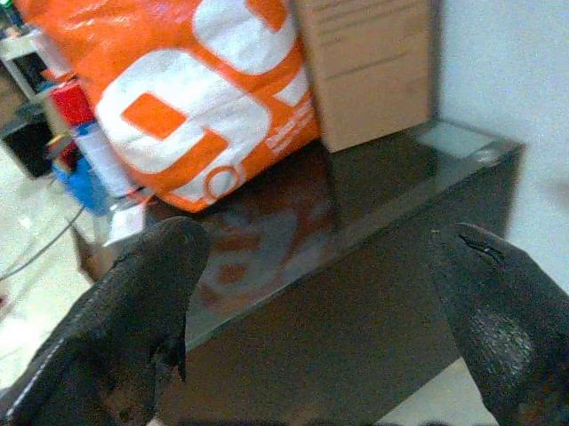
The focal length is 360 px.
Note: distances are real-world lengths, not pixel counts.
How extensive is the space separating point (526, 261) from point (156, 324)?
7.6 cm

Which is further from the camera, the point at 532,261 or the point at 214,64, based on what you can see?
the point at 214,64

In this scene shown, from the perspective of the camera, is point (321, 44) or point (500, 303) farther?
point (321, 44)

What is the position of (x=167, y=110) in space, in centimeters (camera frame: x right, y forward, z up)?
(-15.4, 46.4, 13.2)

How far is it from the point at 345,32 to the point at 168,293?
49.9 centimetres

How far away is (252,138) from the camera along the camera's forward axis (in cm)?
53.3

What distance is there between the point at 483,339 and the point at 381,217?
1.331 ft

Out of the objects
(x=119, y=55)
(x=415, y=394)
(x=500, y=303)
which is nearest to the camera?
(x=500, y=303)

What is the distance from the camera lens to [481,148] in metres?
0.522

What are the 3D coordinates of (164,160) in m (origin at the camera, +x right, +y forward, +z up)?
(-0.168, 0.497, 0.072)

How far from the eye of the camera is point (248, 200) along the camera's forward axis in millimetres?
565

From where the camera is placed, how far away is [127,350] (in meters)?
0.064

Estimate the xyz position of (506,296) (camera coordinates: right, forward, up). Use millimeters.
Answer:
(42, 68, -16)

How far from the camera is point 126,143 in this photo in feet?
1.594

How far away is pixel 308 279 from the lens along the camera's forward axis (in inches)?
16.91

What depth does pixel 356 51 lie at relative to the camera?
19.93 inches

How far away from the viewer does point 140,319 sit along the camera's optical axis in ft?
0.219

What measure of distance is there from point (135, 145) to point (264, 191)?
0.198 meters

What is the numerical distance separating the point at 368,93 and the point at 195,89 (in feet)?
0.851

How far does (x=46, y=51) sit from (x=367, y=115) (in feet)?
1.473

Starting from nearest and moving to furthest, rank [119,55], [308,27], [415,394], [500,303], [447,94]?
[500,303] < [119,55] < [308,27] < [447,94] < [415,394]

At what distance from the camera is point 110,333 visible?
0.060m

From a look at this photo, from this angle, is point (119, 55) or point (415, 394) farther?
point (415, 394)
